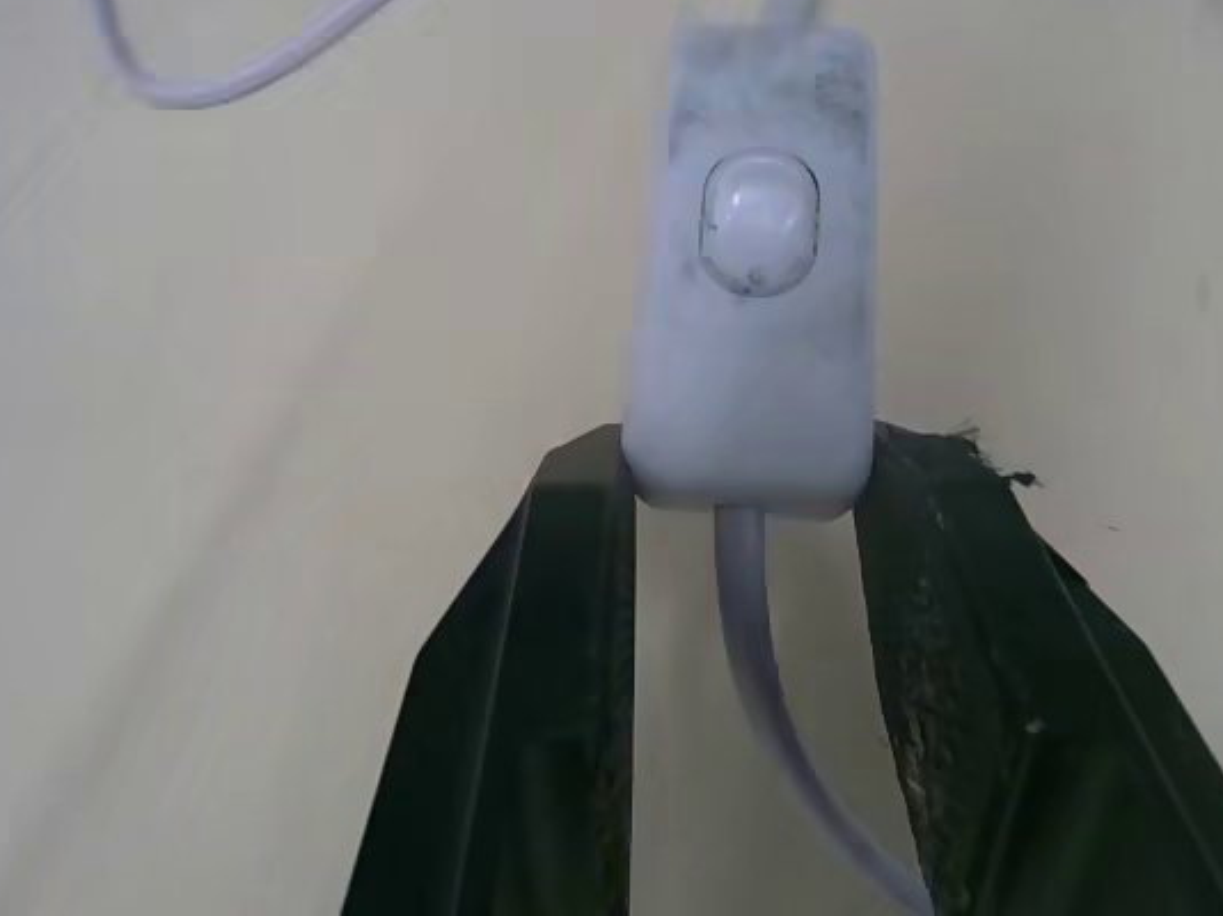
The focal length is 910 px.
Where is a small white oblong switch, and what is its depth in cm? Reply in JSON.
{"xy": [752, 266], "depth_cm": 8.5}
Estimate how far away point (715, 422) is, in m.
0.082
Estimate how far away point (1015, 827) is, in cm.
6.2
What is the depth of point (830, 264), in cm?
8.5
